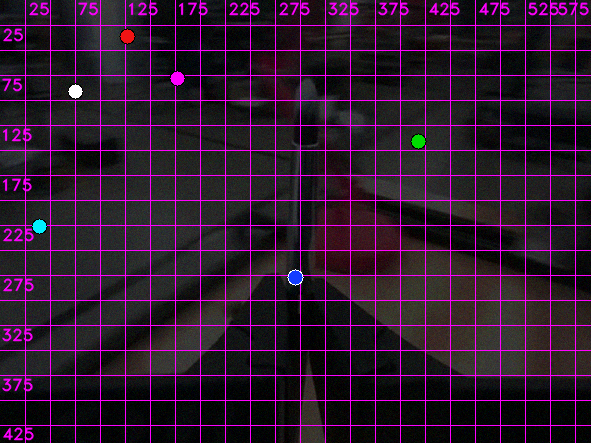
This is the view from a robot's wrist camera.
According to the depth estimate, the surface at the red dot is 482 cm from the camera.
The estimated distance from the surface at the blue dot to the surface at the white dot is 572 cm.
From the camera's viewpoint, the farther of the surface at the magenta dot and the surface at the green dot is the surface at the magenta dot.
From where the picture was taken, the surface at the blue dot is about 10 cm away.
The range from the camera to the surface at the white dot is 482 cm.
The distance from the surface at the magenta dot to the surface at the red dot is 124 cm.
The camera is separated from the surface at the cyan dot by 212 cm.
